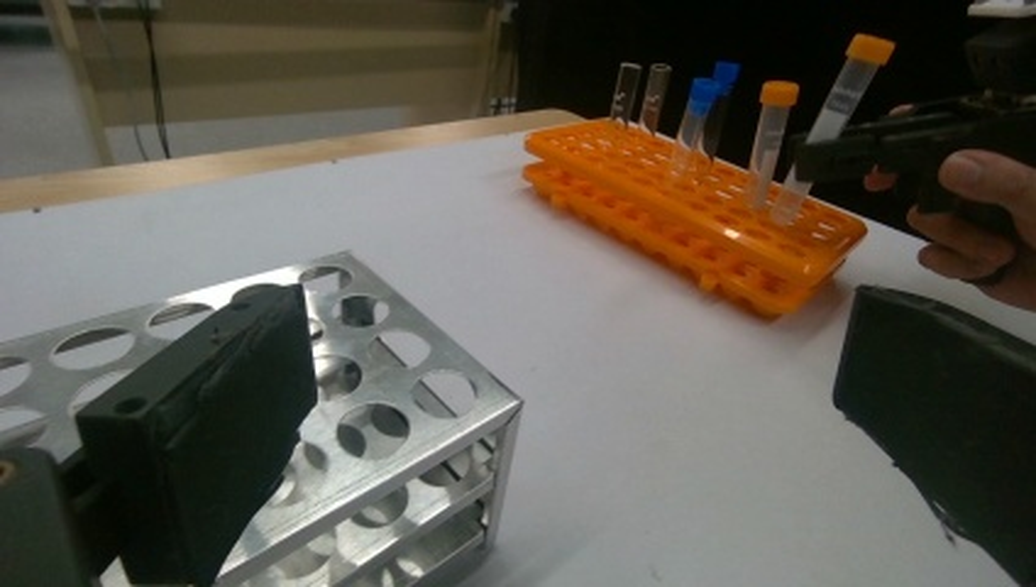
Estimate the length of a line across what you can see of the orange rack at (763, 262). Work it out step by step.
Physical size ≈ 23.6 cm
Edge pixels: (527, 144), (830, 275)
Size in pixels = √((830 - 527)² + (275 - 144)²) = 330 px
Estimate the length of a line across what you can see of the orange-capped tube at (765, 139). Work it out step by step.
Physical size ≈ 7.9 cm
Edge pixels: (747, 201), (783, 81)
Size in pixels = √((783 - 747)² + (201 - 81)²) = 125 px
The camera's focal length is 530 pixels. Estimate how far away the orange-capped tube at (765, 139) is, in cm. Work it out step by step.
Depth = focal length · physical size / size in pixels = 530 · 7.9 / 125 = 33.5 cm
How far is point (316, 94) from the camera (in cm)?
157.3
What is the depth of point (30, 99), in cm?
223.5
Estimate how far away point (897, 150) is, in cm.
29.3
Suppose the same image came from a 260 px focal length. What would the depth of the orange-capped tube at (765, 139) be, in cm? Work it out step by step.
Depth = focal length · physical size / size in pixels = 260 · 7.9 / 125 = 16.4 cm
